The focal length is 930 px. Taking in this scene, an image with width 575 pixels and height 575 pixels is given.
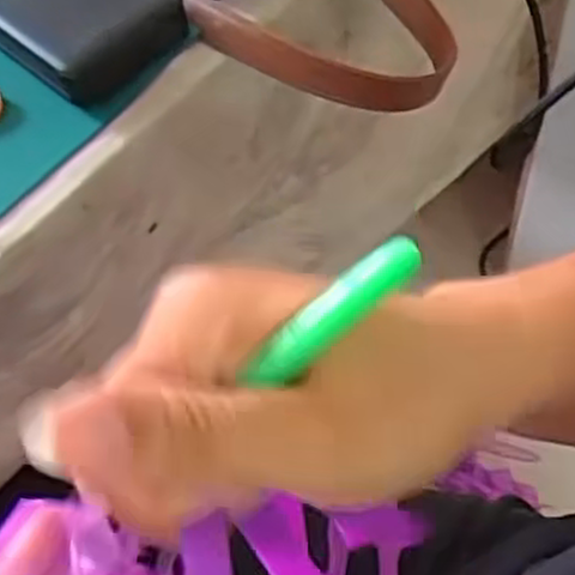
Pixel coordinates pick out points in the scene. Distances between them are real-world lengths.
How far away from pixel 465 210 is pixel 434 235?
54 millimetres

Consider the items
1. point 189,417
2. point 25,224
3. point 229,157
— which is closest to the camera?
point 189,417

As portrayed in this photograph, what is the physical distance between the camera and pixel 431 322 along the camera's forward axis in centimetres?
23.0

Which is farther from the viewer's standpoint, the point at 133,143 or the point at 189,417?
the point at 133,143

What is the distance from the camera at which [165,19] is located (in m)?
0.438

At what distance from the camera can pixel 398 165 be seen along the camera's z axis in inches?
31.00

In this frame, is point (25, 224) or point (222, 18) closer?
point (25, 224)

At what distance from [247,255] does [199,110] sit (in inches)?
8.88

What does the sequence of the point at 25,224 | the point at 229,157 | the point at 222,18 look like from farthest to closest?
the point at 229,157 → the point at 222,18 → the point at 25,224

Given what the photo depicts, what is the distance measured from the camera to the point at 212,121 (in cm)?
47.7

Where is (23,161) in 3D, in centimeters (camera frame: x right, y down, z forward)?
(-12.0, -5.8, 42.5)

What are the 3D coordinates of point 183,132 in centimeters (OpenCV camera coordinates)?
(-5.1, -7.7, 46.0)

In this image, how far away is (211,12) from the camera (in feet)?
1.503

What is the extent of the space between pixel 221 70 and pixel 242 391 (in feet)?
0.941

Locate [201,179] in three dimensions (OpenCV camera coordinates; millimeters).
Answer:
(-45, -57, 489)

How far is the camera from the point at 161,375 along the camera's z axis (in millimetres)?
206

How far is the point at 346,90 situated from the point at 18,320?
0.600ft

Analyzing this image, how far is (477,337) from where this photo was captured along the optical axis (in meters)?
0.239

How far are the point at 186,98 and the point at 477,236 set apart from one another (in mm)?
879

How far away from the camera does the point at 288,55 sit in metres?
0.439

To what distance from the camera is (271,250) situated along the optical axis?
0.688 m

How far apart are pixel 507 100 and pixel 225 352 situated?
2.824ft

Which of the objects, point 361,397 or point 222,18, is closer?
point 361,397
